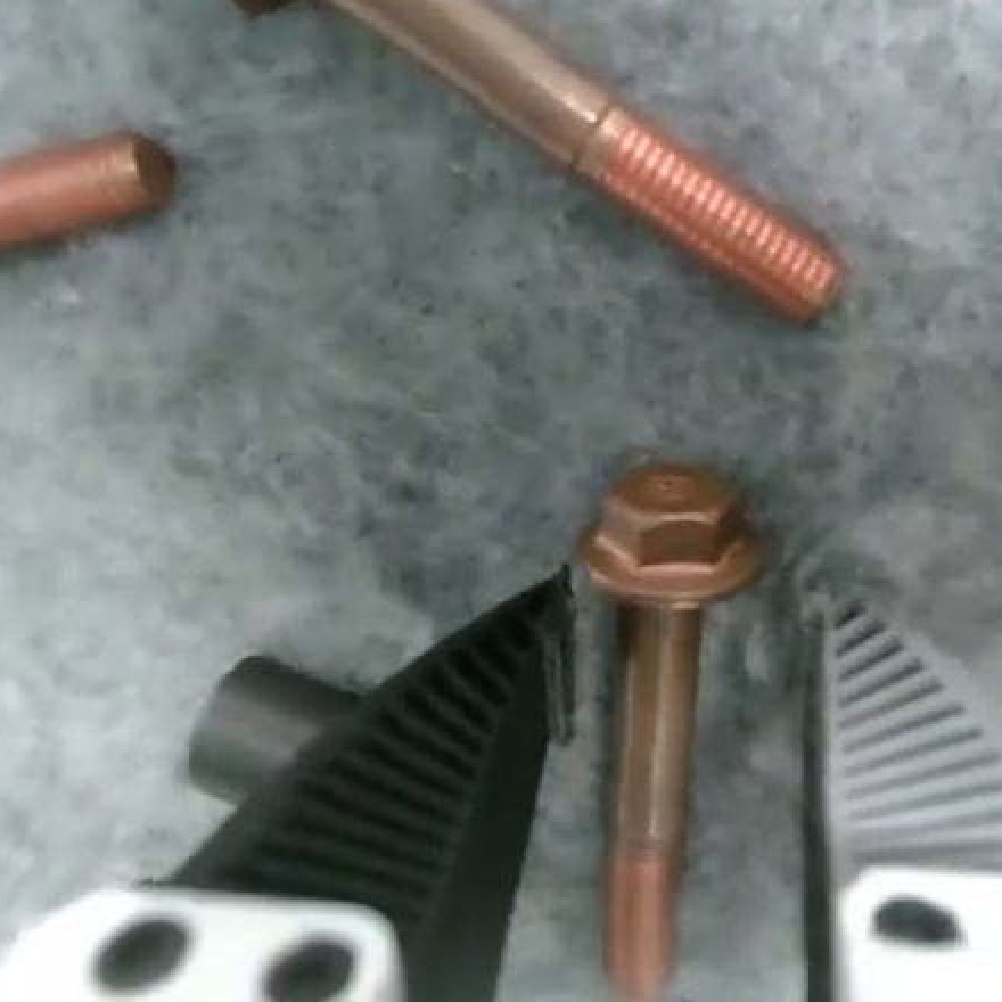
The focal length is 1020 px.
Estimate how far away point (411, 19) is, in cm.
9.8
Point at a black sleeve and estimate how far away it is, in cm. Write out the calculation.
Location: (263, 716)
Endpoints: (190, 777), (309, 674)
Size in pixels = sqrt((309 - 190)**2 + (777 - 674)**2) = 157 px
True size ~ 2.0 cm
Depth = focal length * true size / size in pixels = 1020 * 2.0 / 157 = 13.0 cm
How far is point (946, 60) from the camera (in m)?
0.096
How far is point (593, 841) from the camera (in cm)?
13.2
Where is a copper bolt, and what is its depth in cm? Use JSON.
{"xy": [661, 686], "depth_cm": 11.7}
